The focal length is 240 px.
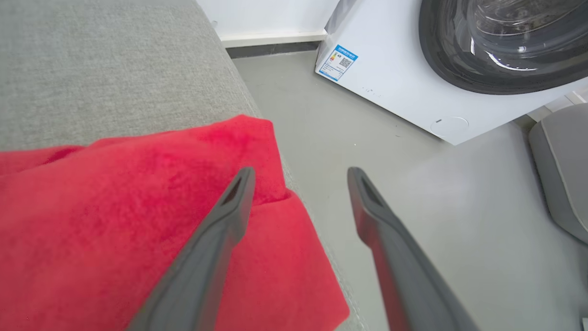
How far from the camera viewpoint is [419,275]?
0.061m

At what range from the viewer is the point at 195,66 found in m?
0.176

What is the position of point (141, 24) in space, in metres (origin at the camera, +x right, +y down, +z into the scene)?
(-0.112, -0.104, 0.167)

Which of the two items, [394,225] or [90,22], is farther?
[90,22]

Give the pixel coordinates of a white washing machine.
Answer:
(399, 71)

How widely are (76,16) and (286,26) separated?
0.540 metres

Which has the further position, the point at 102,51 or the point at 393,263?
the point at 102,51

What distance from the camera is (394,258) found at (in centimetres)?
6.6

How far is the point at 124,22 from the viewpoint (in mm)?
161

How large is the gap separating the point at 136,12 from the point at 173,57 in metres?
0.046

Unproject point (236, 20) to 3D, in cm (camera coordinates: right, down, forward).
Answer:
(-13.0, -32.8, 52.0)

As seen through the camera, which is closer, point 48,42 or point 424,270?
point 424,270

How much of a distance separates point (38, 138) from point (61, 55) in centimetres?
5.6

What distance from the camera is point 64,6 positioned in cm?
14.6

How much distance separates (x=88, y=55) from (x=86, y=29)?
0.023 metres

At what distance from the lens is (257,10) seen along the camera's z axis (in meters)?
0.518

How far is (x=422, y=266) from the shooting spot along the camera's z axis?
0.205ft

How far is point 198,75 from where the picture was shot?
17.4cm
